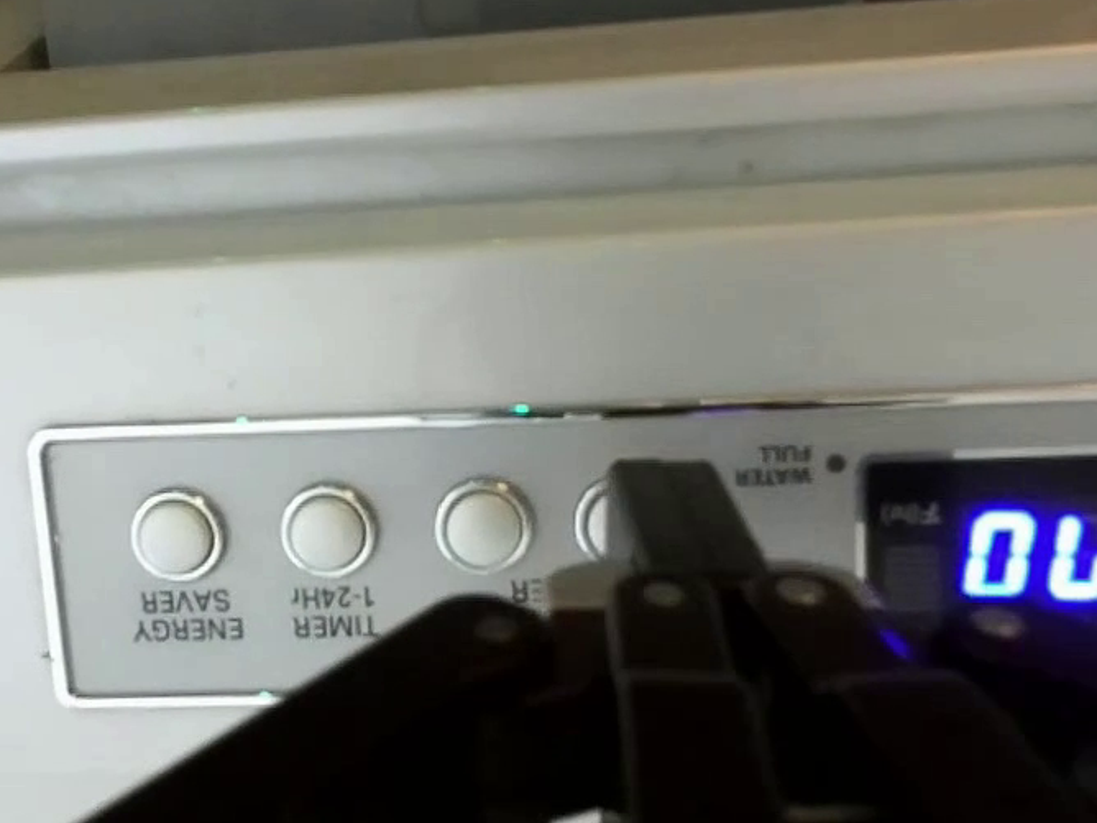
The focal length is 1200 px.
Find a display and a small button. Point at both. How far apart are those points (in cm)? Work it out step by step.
Display: pixel (991, 529), depth ≈ 18.6 cm
Small button: pixel (173, 521), depth ≈ 20.0 cm
Difference in the image plane ≈ 13.0 cm
Depth difference = 20.0 - 18.6 = 1.4 cm
Straight-line distance = √(difference in the image plane² + depth difference²) = √(13.0² + 1.4²) = 13.1 cm
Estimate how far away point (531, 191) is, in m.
0.20
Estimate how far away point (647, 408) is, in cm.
19.0
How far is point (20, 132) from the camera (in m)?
0.20
